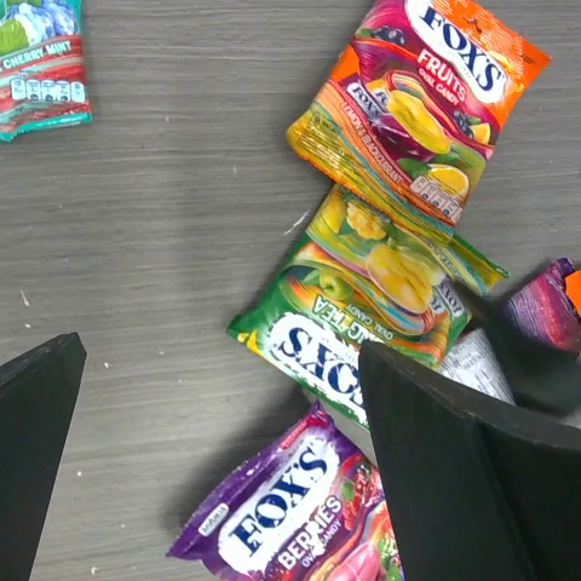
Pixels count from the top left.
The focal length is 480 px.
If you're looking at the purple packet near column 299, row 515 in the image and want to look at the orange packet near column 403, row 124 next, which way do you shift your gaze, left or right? right
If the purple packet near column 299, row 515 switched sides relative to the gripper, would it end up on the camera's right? no
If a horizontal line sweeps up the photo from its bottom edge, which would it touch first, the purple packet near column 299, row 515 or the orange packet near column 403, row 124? the purple packet
